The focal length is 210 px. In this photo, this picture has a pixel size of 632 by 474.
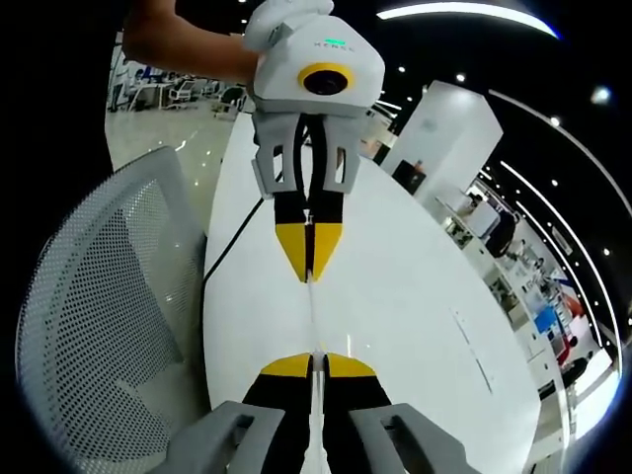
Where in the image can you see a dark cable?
[230, 245]

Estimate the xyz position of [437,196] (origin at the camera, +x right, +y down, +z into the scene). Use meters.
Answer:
(1.655, -0.766, 2.434)

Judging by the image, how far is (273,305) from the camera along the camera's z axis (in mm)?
272

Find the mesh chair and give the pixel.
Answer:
[109,326]

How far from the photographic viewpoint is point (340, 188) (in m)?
0.151

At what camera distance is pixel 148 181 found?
0.171m

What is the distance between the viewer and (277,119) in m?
0.130

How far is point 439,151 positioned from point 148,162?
2.881m

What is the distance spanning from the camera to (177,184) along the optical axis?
23.2 cm

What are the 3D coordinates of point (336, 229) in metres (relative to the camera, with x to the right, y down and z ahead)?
(0.015, -0.017, 0.156)

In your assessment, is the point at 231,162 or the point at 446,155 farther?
the point at 446,155

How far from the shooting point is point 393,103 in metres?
4.152

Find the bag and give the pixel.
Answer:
(313, 316)

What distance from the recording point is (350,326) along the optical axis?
302 mm

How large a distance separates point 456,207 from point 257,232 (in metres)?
2.658

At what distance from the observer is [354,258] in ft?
1.437

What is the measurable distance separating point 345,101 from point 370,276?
35.7cm

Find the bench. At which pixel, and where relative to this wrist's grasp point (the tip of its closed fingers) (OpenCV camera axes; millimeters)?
(415, 296), offset (218, 49, 313)

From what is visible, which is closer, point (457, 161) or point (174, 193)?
point (174, 193)

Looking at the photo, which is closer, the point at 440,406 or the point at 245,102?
the point at 440,406
